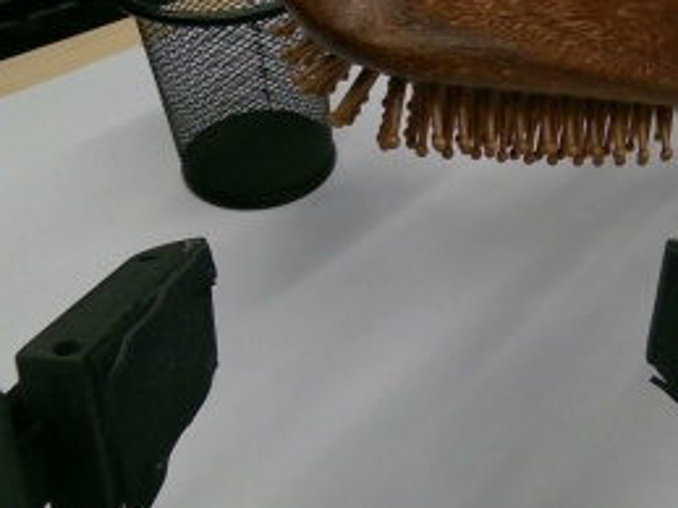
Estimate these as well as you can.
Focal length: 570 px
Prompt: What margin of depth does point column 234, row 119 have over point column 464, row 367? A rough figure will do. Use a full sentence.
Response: The depth of point column 234, row 119 exceeds that of point column 464, row 367 by 4 cm.

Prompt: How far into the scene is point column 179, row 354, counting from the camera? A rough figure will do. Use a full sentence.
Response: The distance from the camera to point column 179, row 354 is 9 cm.

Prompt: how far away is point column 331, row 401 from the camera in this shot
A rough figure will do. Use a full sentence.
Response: The camera is separated from point column 331, row 401 by 21 cm.

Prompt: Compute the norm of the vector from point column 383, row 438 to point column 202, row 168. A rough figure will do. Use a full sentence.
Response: As the crow flies, point column 383, row 438 to point column 202, row 168 is 16 cm.

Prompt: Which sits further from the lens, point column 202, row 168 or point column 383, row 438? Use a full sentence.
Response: From the camera's viewpoint, the farther of point column 383, row 438 and point column 202, row 168 is point column 202, row 168.

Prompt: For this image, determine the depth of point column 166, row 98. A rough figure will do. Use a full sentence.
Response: Seen from the camera, point column 166, row 98 lies at a depth of 27 cm.

